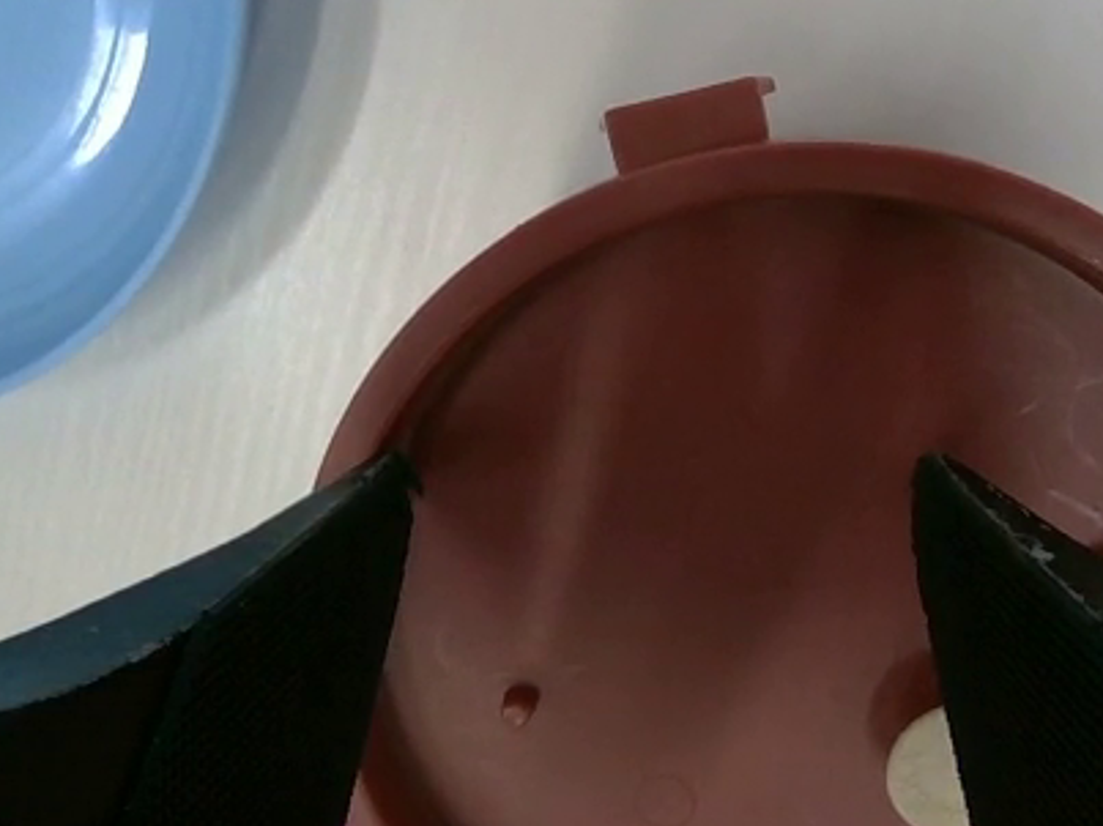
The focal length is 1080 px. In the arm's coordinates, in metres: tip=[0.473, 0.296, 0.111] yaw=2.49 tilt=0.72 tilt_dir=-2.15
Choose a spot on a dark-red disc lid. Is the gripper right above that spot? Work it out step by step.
Dark-red disc lid: pixel (669, 403)
Where the gripper would land: (656, 451)
Offset right in the image ≈ 0.002 m
Offset up in the image ≈ 0.008 m
Image right, in the arm's axes = (cos(yaw), sin(yaw)) = (cos(2.49), sin(2.49)) = (-0.795, 0.606)
Image up, in the arm's axes = (-sin(yaw), cos(yaw)) = (-0.606, -0.795)
Move = offset right × image right + offset up × image up = 0.002 × (-0.795, 0.606) + 0.008 × (-0.606, -0.795) = (-0.006, -0.005) m
New position = tip + move = (0.473, 0.296) + (-0.006, -0.005) = (0.467, 0.291) m
Distance to move = √((-0.006)² + (-0.005)²) = 0.008 m
Lined up (within 0.02 m)? 0.008 < 0.02, so yes
